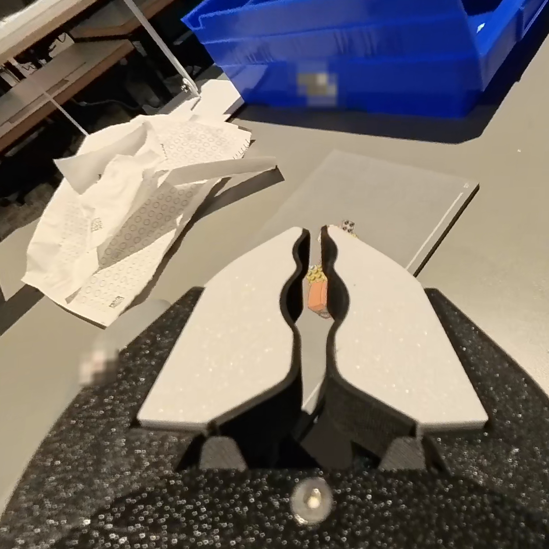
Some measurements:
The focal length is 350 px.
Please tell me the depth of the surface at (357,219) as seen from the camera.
It's roughly 23.9 cm from the lens.
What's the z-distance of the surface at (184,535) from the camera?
The surface at (184,535) sits about 4.9 cm away.
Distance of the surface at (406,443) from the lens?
The camera is 5.8 cm from the surface at (406,443).
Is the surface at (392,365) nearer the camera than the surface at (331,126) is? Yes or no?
yes
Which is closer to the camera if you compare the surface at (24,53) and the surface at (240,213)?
The surface at (240,213) is closest.
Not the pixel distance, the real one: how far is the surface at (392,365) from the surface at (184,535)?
They're about 4.5 cm apart.
